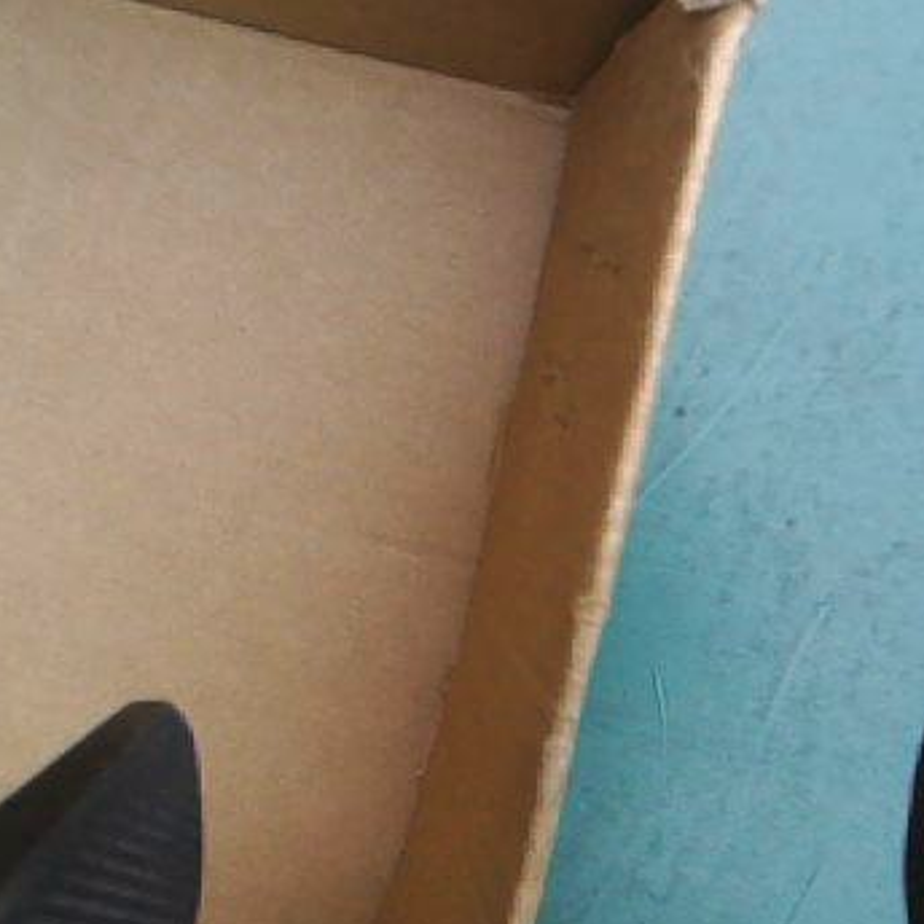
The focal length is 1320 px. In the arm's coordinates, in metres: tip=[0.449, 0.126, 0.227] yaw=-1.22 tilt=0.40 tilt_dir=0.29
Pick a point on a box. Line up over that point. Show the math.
Box: at (84, 320)
Where the gripper would land: (537, 732)
Error right in the picture: about -0.087 m
Error up in the picture: about 0.061 m
Picture right, in the arm's axes = (cos(yaw), sin(yaw)) = (cos(-1.22), sin(-1.22)) = (0.344, -0.939)
Picture up, in the arm's axes = (-sin(yaw), cos(yaw)) = (0.939, 0.344)
Move = error right * picture right + error up * picture up = -0.087 * (0.344, -0.939) + 0.061 * (0.939, 0.344) = (0.027, 0.103) m
Goal = tip + move = (0.449, 0.126) + (0.027, 0.103) = (0.476, 0.229) m
Distance to move = sqrt(0.027^2 + 0.103^2) = 0.106 m
Lined up before the move (within 0.02 m)? 0.106 >= 0.02, so no
